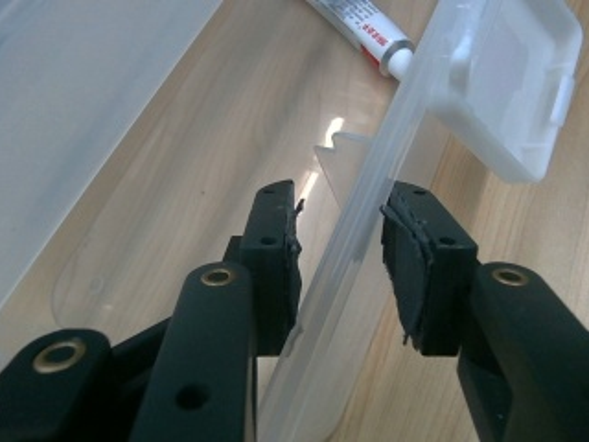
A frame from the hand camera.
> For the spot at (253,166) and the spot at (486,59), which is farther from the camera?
The spot at (253,166)
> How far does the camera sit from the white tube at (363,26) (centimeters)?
Approximately 21.8 cm
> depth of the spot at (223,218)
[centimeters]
Approximately 21.7 cm
